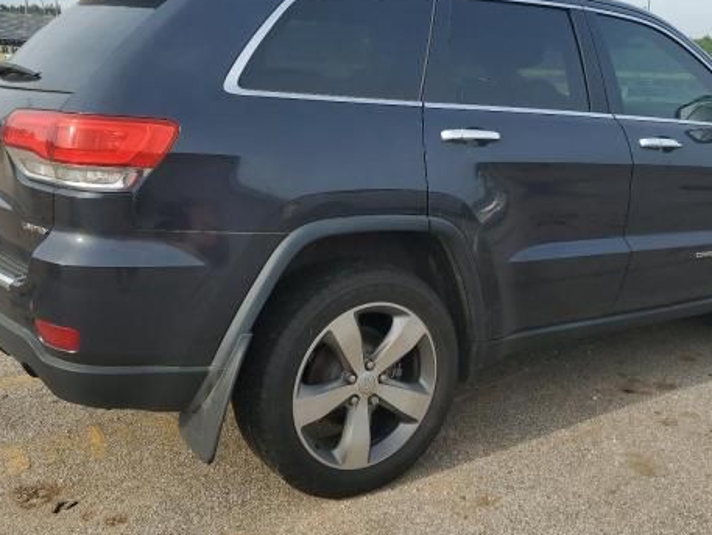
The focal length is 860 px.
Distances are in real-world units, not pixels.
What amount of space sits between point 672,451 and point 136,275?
224cm

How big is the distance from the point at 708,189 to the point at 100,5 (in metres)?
2.75

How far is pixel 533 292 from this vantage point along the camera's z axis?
11.2ft

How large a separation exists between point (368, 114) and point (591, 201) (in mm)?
1122

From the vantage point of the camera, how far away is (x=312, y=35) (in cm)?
292

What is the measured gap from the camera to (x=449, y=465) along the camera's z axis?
3.35 metres

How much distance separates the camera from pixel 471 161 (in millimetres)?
3115

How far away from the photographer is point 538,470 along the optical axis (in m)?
3.31

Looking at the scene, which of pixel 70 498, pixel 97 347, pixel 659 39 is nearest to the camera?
pixel 97 347

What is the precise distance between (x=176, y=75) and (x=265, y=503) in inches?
58.2

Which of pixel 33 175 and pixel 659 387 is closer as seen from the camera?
pixel 33 175

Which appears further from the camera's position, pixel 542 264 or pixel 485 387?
pixel 485 387

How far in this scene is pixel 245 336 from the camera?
2.74 meters

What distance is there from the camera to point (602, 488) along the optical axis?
125 inches

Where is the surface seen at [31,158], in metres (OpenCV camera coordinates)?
(-0.99, -0.34, 2.69)

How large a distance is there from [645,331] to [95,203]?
3.55 metres

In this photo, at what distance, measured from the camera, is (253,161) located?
2.67m

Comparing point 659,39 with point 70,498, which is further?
point 659,39

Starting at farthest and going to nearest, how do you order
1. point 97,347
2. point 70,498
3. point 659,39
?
point 659,39 > point 70,498 > point 97,347

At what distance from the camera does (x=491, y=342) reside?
337 centimetres

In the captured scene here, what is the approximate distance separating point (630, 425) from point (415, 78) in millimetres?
1795

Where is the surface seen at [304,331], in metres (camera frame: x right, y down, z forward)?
(-0.17, 0.21, 2.84)

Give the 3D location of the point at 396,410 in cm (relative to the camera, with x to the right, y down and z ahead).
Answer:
(15, 51, 314)
